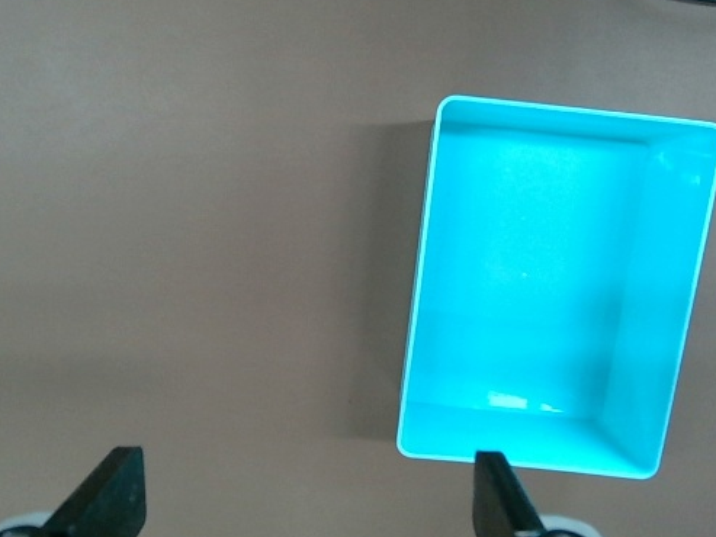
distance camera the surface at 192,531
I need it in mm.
638 millimeters
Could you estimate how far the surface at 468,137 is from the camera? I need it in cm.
55.8 centimeters
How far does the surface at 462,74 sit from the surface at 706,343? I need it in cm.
38.1 centimeters
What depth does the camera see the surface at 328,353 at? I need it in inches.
23.6 inches
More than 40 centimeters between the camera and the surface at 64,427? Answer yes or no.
yes
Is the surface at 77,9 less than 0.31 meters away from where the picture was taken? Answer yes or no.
no
